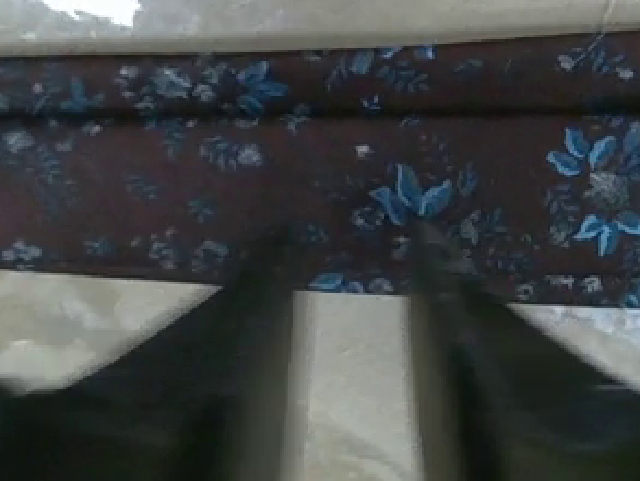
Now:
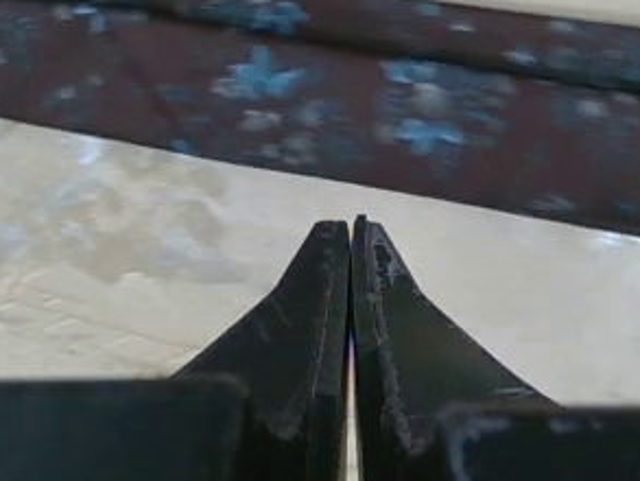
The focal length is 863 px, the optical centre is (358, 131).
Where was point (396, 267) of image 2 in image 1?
on the gripper
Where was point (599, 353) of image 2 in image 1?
hidden
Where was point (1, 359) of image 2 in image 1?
out of view
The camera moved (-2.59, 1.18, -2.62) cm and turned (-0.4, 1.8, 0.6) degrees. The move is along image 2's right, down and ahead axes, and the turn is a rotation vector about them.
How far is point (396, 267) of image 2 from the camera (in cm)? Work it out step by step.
In image 1: it moves with the camera, so can't triangulate
Depth by eye ≈ 11.9 cm
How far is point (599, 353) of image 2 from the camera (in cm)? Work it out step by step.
In image 1: hidden, so can't triangulate
Depth by eye ≈ 23.0 cm
